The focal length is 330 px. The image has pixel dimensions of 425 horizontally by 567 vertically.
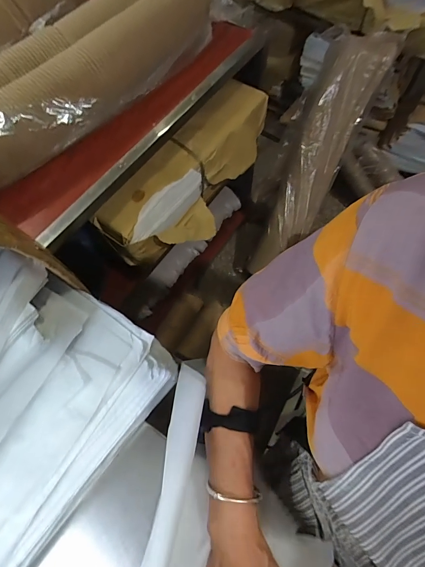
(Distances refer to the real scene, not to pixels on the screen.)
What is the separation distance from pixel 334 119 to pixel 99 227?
82.3 centimetres

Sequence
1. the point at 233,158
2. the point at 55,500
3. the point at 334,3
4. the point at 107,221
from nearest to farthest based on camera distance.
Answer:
the point at 55,500
the point at 107,221
the point at 233,158
the point at 334,3

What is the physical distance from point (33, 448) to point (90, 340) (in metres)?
0.130

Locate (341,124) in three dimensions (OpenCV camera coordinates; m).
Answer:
(0.407, -0.500, 1.053)

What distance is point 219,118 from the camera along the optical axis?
81.6 cm

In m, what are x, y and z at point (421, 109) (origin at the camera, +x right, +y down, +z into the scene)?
(0.793, -0.659, 1.266)

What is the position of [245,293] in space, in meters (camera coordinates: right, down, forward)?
(0.035, 0.010, 0.360)

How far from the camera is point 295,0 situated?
131.3cm

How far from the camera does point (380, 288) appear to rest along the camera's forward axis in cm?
22.5

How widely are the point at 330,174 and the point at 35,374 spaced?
41.43 inches

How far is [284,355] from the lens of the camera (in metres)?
0.354

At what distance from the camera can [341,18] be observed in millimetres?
1296

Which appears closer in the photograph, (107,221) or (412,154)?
(107,221)

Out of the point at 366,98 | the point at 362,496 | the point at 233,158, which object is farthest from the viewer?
the point at 366,98

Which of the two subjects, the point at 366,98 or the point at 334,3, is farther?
the point at 334,3

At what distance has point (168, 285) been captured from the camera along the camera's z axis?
1188 millimetres

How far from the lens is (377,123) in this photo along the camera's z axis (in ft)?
4.513

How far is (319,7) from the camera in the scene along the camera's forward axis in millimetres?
1263

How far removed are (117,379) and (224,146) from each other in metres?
0.609

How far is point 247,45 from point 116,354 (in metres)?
0.748

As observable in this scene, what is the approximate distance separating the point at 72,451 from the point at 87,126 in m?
0.525

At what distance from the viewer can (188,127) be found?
0.770 metres

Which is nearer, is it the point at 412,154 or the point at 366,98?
the point at 366,98
